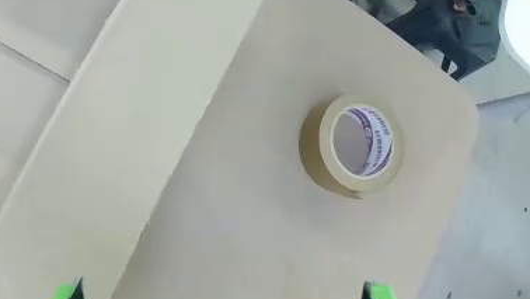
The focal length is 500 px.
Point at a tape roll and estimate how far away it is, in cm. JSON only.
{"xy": [352, 139], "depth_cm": 57.6}
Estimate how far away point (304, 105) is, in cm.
56.6
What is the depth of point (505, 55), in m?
1.802
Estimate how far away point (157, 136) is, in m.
0.366
